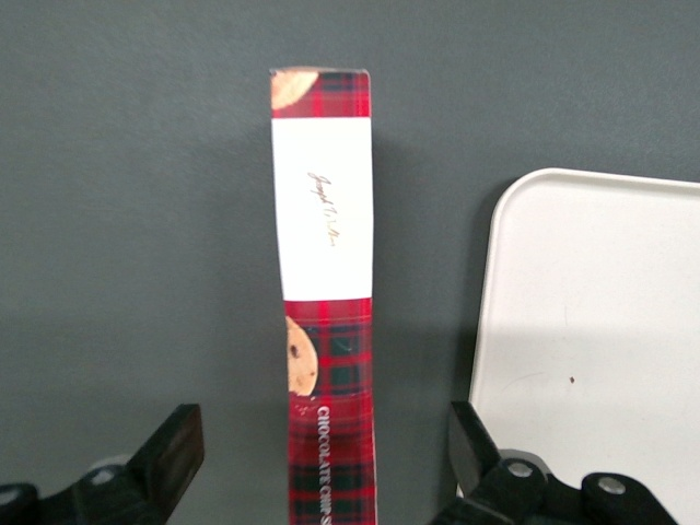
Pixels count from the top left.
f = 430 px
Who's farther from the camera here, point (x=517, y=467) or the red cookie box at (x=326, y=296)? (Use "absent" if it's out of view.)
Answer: the red cookie box at (x=326, y=296)
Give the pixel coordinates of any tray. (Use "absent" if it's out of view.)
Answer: (x=596, y=350)
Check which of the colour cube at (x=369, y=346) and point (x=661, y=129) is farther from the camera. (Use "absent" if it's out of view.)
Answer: absent
